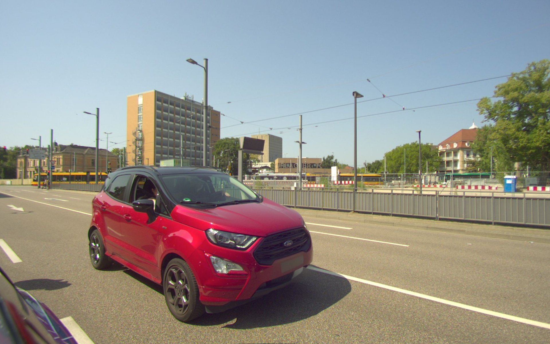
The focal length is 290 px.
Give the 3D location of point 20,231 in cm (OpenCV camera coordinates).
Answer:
(-705, 166, 806)

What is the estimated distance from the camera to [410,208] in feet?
31.9

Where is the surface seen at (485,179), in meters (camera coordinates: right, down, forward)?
(48.42, 1.92, 64.34)

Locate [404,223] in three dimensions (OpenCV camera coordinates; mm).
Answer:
(4340, 1656, 9288)

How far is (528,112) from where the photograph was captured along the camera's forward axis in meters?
47.6

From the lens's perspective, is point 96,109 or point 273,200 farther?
point 96,109

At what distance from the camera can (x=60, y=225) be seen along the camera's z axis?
29.6 feet

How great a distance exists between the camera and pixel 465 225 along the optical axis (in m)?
8.52

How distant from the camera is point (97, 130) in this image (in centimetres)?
3129

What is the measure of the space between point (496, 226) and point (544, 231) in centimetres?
97

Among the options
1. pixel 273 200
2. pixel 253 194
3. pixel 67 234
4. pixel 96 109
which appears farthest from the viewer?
pixel 96 109

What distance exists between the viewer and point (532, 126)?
1924 inches

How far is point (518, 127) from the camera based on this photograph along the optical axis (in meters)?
47.1

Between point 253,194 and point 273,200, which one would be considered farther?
point 253,194

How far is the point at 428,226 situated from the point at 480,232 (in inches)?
51.3

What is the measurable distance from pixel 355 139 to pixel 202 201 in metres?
8.08

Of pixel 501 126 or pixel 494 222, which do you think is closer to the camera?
pixel 494 222

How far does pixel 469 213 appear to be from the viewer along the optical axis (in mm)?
8588

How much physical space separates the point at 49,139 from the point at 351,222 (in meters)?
52.7

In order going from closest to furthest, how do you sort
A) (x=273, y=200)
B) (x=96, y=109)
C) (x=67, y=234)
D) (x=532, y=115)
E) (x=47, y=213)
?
(x=273, y=200), (x=67, y=234), (x=47, y=213), (x=96, y=109), (x=532, y=115)

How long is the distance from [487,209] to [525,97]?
51586mm

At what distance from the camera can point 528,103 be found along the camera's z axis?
49.6m

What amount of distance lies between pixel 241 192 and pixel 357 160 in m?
7.88
